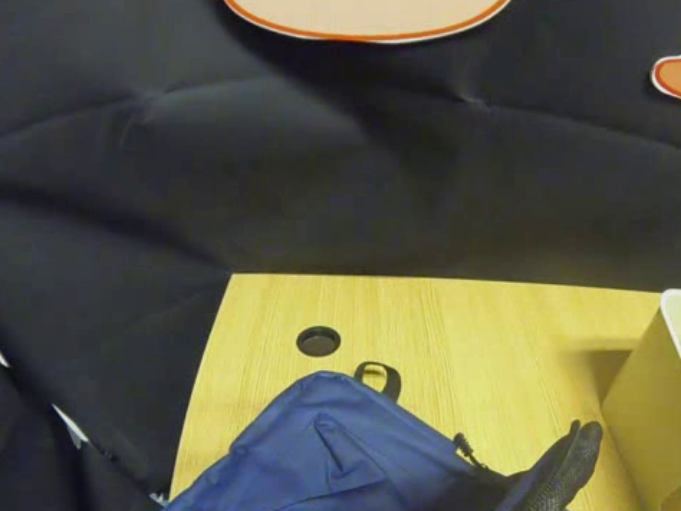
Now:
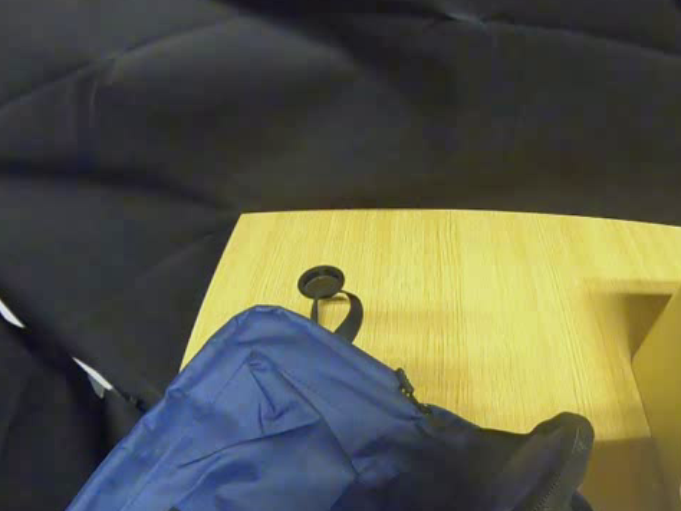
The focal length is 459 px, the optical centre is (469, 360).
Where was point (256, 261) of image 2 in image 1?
[252, 321]
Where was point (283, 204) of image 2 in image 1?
[275, 267]
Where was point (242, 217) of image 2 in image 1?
[233, 277]
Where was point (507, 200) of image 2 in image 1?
[483, 268]
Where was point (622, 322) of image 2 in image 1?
[590, 376]
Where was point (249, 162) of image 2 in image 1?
[252, 223]
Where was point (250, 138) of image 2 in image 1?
[259, 200]
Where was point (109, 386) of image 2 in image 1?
[86, 438]
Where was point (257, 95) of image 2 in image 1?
[274, 159]
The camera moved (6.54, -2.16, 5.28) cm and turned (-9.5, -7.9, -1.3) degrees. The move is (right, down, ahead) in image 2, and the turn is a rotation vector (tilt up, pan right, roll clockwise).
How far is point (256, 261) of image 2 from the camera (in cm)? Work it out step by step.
Same point in image 1: (252, 321)
Lens distortion: too large to triangulate
Depth by eye: about 54.6 cm
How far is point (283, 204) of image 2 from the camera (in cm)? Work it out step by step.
Same point in image 1: (275, 267)
Lens distortion: too large to triangulate
Depth by eye: about 56.9 cm
